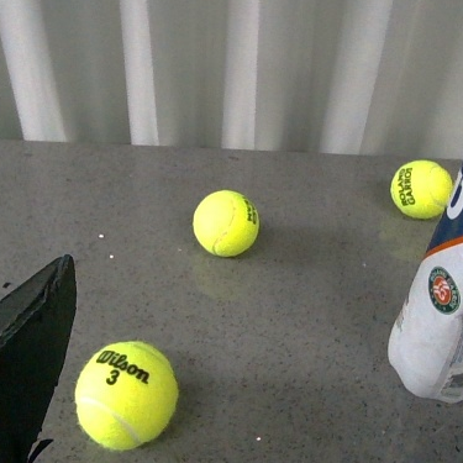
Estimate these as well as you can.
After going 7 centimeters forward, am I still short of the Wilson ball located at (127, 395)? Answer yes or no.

yes

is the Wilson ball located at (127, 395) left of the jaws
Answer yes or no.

yes

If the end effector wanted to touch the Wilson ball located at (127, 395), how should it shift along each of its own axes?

7.2 centimeters left; 20.8 centimeters down; 12.2 centimeters forward

